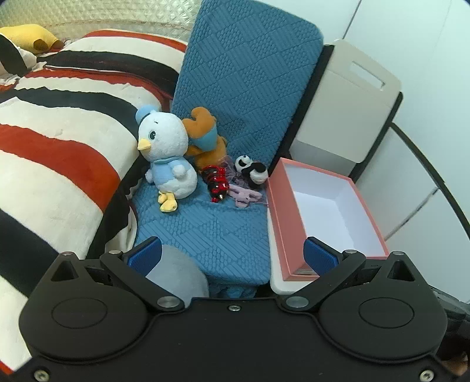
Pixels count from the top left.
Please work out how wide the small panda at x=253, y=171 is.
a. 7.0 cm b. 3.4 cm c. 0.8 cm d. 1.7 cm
a
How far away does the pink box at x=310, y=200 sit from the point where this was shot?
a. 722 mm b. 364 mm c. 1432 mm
a
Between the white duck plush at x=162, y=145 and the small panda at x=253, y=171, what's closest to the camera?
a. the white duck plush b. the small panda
a
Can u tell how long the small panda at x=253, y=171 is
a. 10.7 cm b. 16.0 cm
a
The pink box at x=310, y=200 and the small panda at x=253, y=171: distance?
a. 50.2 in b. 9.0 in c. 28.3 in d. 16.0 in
b
